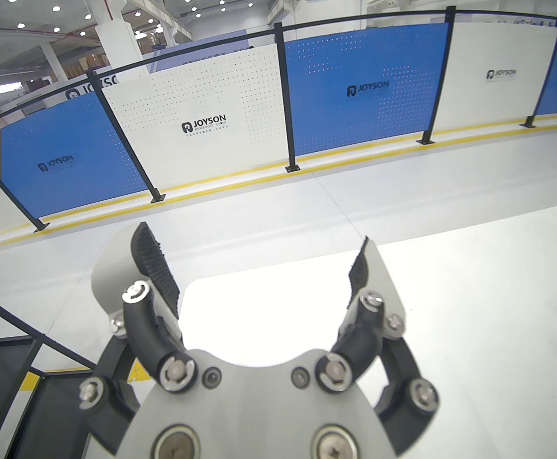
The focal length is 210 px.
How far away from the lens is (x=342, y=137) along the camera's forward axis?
1996 millimetres

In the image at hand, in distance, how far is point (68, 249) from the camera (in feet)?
5.774

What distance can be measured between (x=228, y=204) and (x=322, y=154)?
1.083 m

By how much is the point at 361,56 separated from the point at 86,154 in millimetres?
2479

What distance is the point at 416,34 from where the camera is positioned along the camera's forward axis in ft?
5.024

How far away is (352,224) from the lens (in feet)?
4.559

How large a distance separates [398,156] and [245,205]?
1.525 metres

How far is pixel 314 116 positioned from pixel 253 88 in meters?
0.592

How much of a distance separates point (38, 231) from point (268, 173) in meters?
2.526

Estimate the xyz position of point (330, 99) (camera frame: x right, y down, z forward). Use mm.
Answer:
(578, -1157, 1772)

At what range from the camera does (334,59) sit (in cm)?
159.5

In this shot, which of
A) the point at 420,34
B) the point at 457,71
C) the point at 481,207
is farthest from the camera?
the point at 457,71

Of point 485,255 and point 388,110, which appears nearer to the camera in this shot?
point 485,255

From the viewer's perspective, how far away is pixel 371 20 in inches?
57.95

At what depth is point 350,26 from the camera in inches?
58.55

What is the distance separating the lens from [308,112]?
182.1 cm

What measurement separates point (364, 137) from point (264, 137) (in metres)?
0.995

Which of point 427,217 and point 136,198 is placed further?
point 136,198

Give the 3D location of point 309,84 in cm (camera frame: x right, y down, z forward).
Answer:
(37.7, -122.7, 168.1)

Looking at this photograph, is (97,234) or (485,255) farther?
(97,234)

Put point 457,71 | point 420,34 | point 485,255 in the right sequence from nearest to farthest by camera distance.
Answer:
point 485,255
point 420,34
point 457,71

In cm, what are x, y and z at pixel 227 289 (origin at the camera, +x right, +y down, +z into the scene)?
(-7.8, 12.3, 44.6)

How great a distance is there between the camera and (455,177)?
157.2 centimetres
